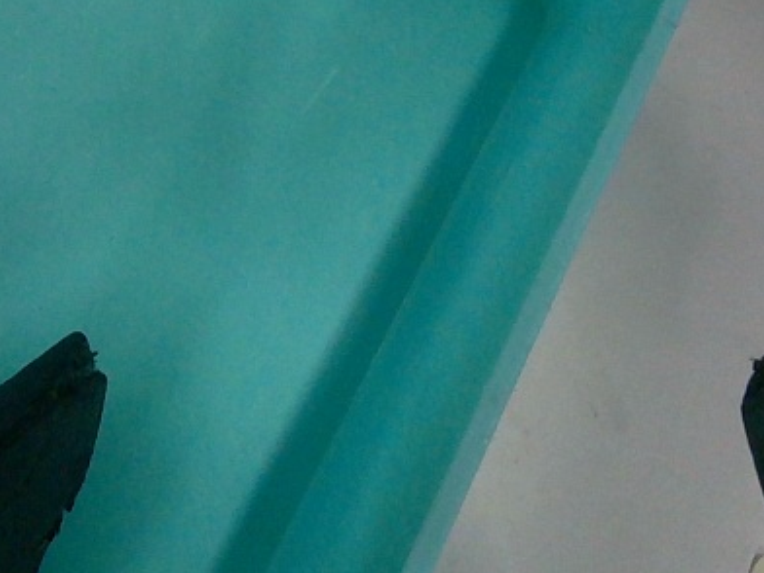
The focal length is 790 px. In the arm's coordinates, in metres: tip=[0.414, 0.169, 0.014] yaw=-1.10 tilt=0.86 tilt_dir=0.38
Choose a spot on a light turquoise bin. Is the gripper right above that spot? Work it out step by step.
Light turquoise bin: pixel (215, 36)
Going straight down, the gripper lands at: (343, 404)
Gap right in the image ≈ -0.040 m
Gap up in the image ≈ 0.104 m
Image right, in the arm's axes = (cos(yaw), sin(yaw)) = (cos(-1.10), sin(-1.10)) = (0.454, -0.891)
Image up, in the arm's axes = (-sin(yaw), cos(yaw)) = (0.891, 0.454)
Move = gap right × image right + gap up × image up = -0.040 × (0.454, -0.891) + 0.104 × (0.891, 0.454) = (0.075, 0.083) m
Target = tip + move = (0.414, 0.169) + (0.075, 0.083) = (0.489, 0.252) m
Length of the move = √(0.075² + 0.083²) = 0.112 m
Lined up (within 0.02 m)? 0.112 ≥ 0.02, so no
